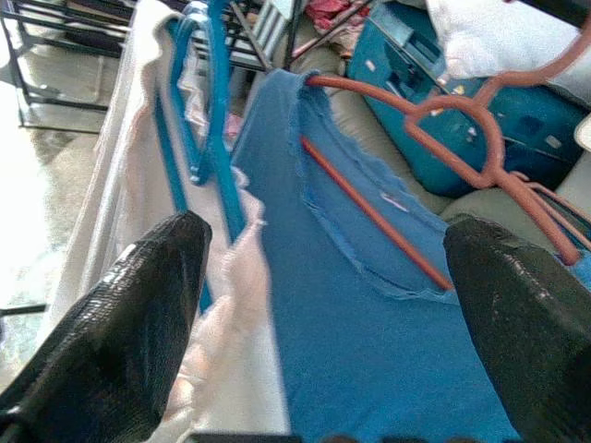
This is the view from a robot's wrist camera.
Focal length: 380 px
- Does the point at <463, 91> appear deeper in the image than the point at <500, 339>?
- yes
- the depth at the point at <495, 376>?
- 8.1 cm
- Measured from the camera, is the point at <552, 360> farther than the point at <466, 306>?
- no
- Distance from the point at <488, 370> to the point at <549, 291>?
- 2.8 cm
